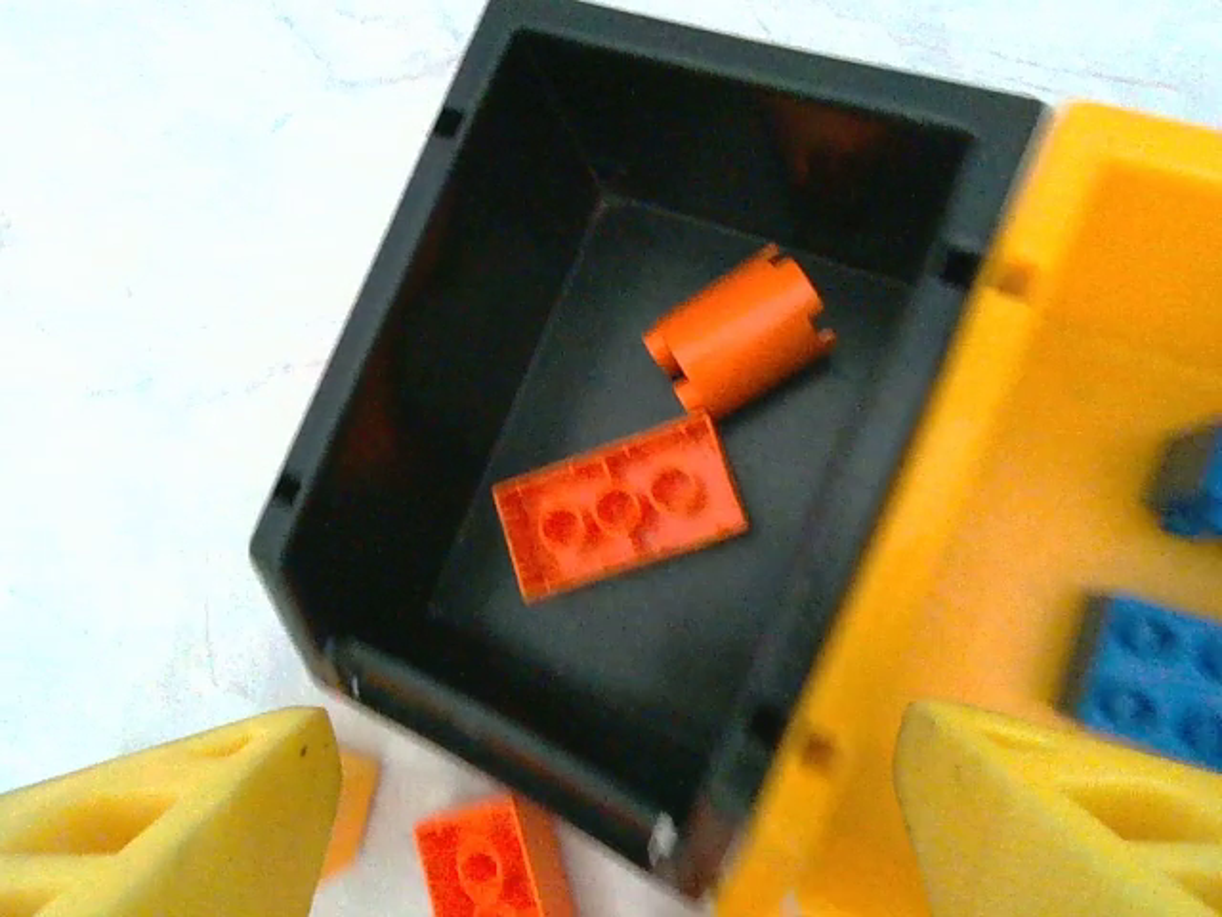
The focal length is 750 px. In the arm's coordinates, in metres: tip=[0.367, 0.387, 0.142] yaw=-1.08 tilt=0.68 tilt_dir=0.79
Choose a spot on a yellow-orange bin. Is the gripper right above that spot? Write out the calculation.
Yellow-orange bin: at (993, 495)
Where the gripper would land: (718, 664)
Offset right in the image ≈ 0.074 m
Offset up in the image ≈ 0.043 m
Image right, in the arm's axes = (cos(yaw), sin(yaw)) = (cos(-1.08), sin(-1.08)) = (0.471, -0.882)
Image up, in the arm's axes = (-sin(yaw), cos(yaw)) = (0.882, 0.471)
Move = offset right × image right + offset up × image up = 0.074 × (0.471, -0.882) + 0.043 × (0.882, 0.471) = (0.073, -0.045) m
Target = tip + move = (0.367, 0.387) + (0.073, -0.045) = (0.440, 0.342) m
Distance to move = √(0.073² + (-0.045)²) = 0.086 m
Lined up (within 0.02 m)? 0.086 ≥ 0.02, so no
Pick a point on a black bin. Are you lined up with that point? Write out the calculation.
Black bin: at (382, 383)
Where the gripper would land: (718, 664)
Offset right in the image ≈ -0.067 m
Offset up in the image ≈ 0.068 m
Image right, in the arm's axes = (cos(yaw), sin(yaw)) = (cos(-1.08), sin(-1.08)) = (0.471, -0.882)
Image up, in the arm's axes = (-sin(yaw), cos(yaw)) = (0.882, 0.471)
Move = offset right × image right + offset up × image up = -0.067 × (0.471, -0.882) + 0.068 × (0.882, 0.471) = (0.028, 0.091) m
Target = tip + move = (0.367, 0.387) + (0.028, 0.091) = (0.395, 0.478) m
Distance to move = √(0.028² + 0.091²) = 0.095 m
Lined up (within 0.02 m)? 0.095 ≥ 0.02, so no
